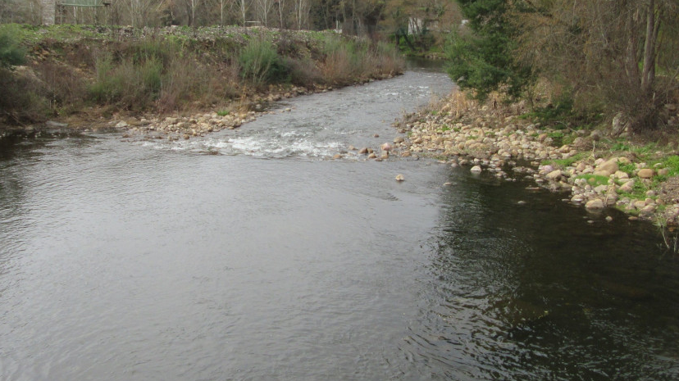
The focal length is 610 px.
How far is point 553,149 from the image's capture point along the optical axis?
18261mm

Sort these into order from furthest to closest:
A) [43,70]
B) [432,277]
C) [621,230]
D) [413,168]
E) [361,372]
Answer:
1. [43,70]
2. [413,168]
3. [621,230]
4. [432,277]
5. [361,372]

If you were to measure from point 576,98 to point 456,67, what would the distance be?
4.47 m

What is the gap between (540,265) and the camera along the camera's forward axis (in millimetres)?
10453

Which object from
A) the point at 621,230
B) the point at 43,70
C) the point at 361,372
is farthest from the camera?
the point at 43,70

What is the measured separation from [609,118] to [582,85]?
4.15 feet

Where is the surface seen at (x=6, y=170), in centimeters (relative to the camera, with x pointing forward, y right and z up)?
(1602, -906, 53)

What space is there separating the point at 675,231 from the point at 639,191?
6.53ft

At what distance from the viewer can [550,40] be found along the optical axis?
18.1m

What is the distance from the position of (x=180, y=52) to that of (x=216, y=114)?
6.66m

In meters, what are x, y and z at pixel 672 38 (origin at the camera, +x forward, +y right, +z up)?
(17.00, 9.10, 4.16)

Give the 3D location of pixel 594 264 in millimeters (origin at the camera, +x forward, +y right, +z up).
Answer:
(10525, 4274, -1234)

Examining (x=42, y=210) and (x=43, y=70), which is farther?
(x=43, y=70)

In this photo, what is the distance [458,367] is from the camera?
7.48 meters

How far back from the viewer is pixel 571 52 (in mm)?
17794

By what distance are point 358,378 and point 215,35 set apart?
30.9 m

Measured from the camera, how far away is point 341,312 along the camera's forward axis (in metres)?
8.76

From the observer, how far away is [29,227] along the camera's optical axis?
11.8m

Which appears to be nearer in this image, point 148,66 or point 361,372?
point 361,372

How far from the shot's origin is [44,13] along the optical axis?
118 feet

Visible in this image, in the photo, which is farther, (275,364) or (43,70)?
(43,70)

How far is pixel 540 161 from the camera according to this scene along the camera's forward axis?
58.0 feet

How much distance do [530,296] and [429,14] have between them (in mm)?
59290
